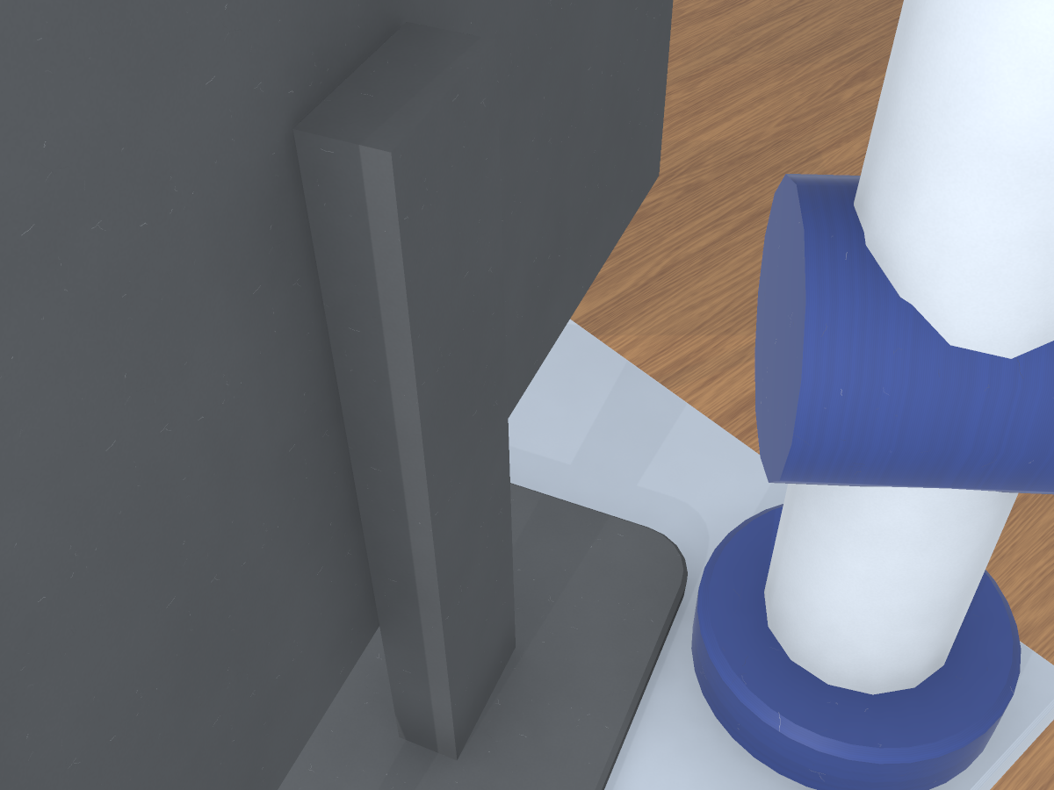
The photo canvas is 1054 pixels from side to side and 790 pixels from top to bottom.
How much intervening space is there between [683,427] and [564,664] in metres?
0.156

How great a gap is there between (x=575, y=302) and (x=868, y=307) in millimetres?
218

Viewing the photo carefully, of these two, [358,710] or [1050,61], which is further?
[358,710]

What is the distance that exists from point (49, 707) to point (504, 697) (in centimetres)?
24.7

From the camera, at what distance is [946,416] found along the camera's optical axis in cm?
32.0

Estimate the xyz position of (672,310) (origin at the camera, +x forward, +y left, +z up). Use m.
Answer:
(2.029, -0.252, 0.147)

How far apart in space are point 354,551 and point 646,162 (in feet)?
0.919

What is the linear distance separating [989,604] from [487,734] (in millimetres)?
204

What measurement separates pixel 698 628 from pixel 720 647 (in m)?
0.016

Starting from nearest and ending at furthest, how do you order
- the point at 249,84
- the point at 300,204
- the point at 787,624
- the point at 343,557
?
1. the point at 249,84
2. the point at 300,204
3. the point at 343,557
4. the point at 787,624

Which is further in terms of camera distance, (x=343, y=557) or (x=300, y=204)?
(x=343, y=557)

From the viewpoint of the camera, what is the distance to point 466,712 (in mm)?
439

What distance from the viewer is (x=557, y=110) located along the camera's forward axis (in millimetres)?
427

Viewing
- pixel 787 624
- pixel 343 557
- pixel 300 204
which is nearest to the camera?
pixel 300 204

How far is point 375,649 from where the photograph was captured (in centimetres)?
48.1

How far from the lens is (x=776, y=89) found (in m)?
2.554

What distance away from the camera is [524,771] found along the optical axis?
0.442 metres

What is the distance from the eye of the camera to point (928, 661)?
0.427 metres

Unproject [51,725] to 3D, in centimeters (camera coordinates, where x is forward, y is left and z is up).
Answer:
(24.3, 9.9, -6.9)

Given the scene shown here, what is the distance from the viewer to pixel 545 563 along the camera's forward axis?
51.1cm

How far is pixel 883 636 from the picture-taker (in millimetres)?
410

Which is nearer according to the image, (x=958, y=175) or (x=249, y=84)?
(x=249, y=84)

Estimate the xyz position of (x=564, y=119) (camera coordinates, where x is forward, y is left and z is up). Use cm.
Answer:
(43.7, -1.4, 10.3)
